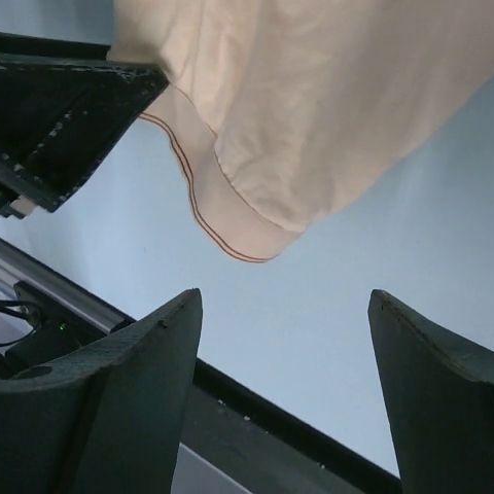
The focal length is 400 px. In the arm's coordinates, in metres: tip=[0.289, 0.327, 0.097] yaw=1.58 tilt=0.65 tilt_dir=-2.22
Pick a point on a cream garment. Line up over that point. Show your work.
Cream garment: pixel (294, 100)
Spot straight below the gripper: (363, 209)
Error right in the image ≈ -0.037 m
Error up in the image ≈ 0.052 m
Image right, in the arm's axes = (cos(yaw), sin(yaw)) = (cos(1.58), sin(1.58)) = (-0.009, 1.000)
Image up, in the arm's axes = (-sin(yaw), cos(yaw)) = (-1.000, -0.009)
Move = error right × image right + error up × image up = -0.037 × (-0.009, 1.000) + 0.052 × (-1.000, -0.009) = (-0.052, -0.037) m
Target = tip + move = (0.289, 0.327) + (-0.052, -0.037) = (0.237, 0.290) m
Distance to move = √((-0.052)² + (-0.037)²) = 0.064 m
Lined up already (within 0.02 m)? 0.064 ≥ 0.02, so no
